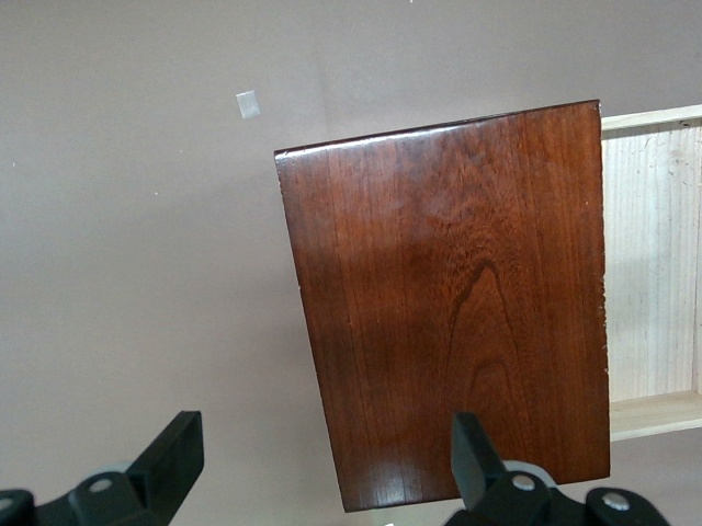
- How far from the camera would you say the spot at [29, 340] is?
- approx. 59.5 cm
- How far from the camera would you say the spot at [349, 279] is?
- approx. 35.6 cm
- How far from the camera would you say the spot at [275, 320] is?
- approx. 58.5 cm
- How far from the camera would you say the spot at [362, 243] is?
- approx. 35.0 cm
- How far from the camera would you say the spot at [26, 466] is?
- approx. 63.9 cm
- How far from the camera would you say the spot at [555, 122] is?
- approx. 32.8 cm
